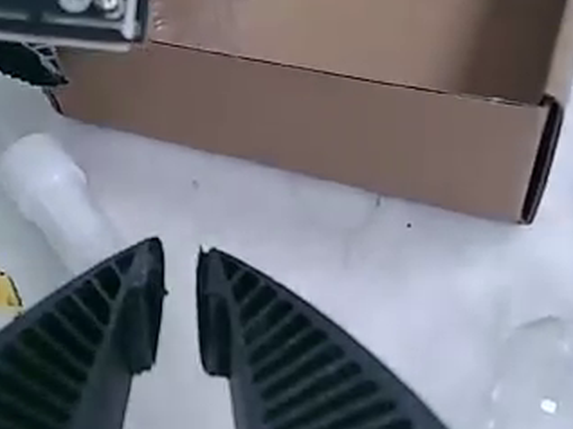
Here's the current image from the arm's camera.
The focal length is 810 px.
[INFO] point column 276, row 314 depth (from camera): 11.7 centimetres
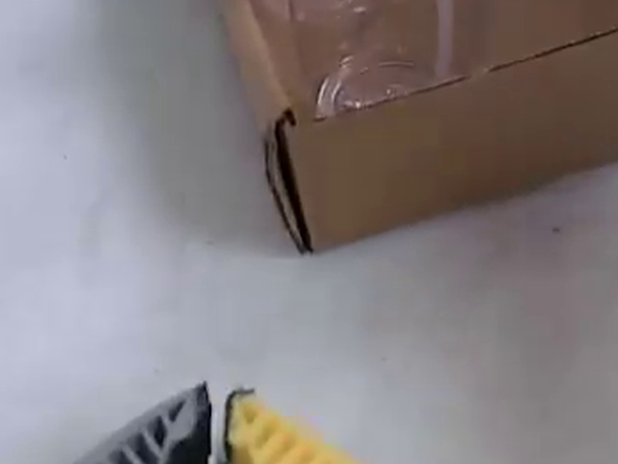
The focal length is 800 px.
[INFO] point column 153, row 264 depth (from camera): 19.5 centimetres
